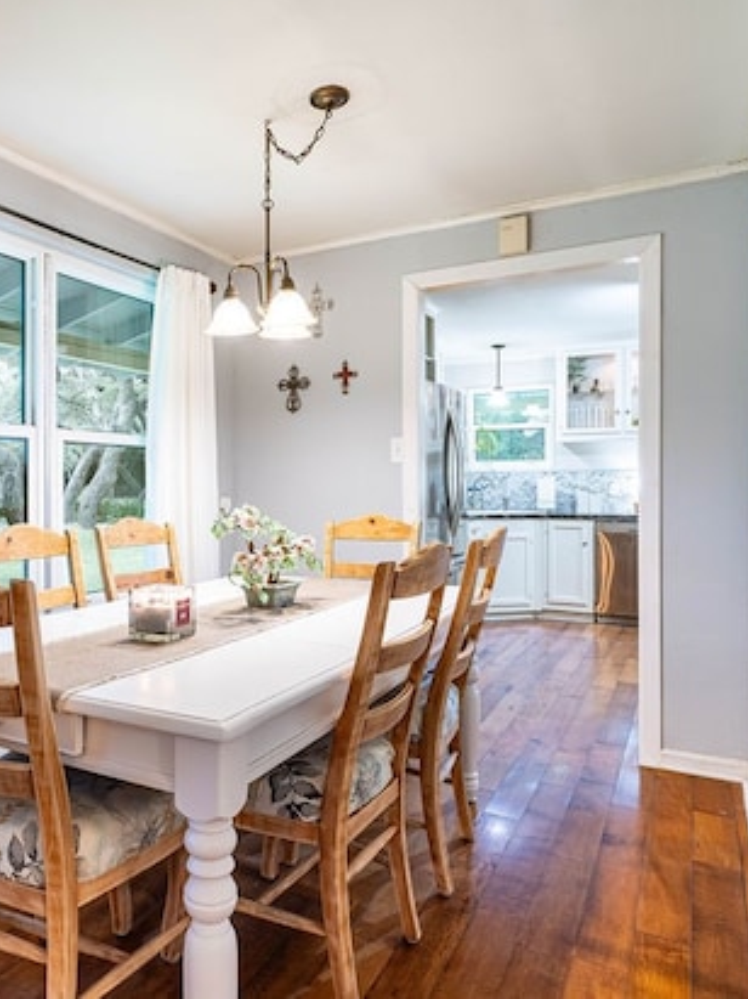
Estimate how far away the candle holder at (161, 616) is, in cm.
183.8
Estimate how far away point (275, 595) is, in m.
2.264
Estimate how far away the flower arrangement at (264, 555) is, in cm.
226.8
